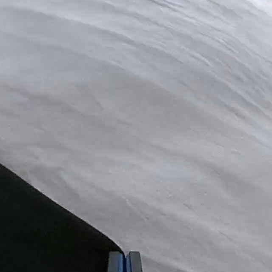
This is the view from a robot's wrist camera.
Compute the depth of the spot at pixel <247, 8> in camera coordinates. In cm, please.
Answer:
The camera is 58.4cm from the spot at pixel <247, 8>.
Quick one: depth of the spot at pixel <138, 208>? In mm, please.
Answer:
205mm from the camera.
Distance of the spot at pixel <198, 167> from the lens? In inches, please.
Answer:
Somewhere near 9.8in.
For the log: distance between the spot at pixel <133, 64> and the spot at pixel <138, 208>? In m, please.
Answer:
Looks like 0.171m.
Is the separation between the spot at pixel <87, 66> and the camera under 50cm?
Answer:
Yes.
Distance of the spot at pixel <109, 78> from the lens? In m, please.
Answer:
Somewhere near 0.276m.
